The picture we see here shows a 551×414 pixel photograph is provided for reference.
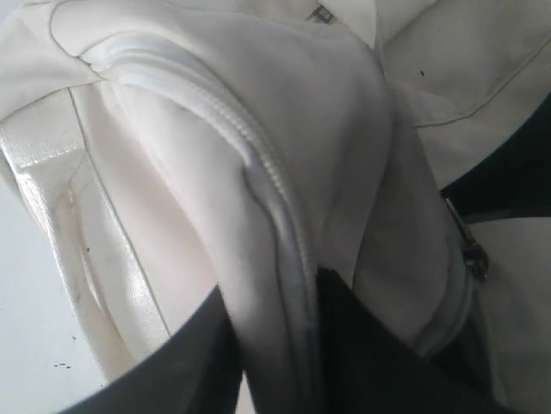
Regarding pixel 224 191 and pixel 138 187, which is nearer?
pixel 224 191

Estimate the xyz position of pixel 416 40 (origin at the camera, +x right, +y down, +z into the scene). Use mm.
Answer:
(91, -94, 274)

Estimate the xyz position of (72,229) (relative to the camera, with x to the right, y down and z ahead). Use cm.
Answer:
(-10.7, 2.2, 22.7)

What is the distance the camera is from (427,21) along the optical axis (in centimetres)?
27.3

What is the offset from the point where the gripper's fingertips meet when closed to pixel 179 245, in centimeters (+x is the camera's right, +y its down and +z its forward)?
(-5.1, -0.2, 10.0)

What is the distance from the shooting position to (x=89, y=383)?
0.855ft

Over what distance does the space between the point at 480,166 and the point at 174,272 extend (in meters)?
0.191

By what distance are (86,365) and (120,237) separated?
93 millimetres

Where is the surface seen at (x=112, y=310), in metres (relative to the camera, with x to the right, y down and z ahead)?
(-0.088, 0.066, 0.232)

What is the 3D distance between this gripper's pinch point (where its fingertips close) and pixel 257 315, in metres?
0.029

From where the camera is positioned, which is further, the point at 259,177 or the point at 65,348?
the point at 65,348

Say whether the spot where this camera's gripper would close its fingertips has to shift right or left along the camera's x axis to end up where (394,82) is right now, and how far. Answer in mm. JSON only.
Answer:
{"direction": "right", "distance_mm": 75}

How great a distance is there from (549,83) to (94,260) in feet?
0.958

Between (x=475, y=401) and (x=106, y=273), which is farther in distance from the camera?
(x=106, y=273)

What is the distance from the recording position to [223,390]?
8.4cm

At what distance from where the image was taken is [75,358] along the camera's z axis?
0.260m

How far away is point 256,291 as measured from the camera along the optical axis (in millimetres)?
93

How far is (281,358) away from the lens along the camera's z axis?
0.303 feet

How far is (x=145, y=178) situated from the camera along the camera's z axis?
22.4cm

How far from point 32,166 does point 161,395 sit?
0.195m

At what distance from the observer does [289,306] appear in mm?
95

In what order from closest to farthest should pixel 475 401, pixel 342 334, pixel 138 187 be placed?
pixel 475 401
pixel 342 334
pixel 138 187

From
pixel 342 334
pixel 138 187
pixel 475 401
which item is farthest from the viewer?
pixel 138 187

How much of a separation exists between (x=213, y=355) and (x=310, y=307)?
0.090 feet

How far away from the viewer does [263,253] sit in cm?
9.6

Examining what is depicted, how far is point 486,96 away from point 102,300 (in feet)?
0.855

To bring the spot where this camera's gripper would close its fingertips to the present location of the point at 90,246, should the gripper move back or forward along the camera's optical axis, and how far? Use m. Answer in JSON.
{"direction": "forward", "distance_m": 0.111}
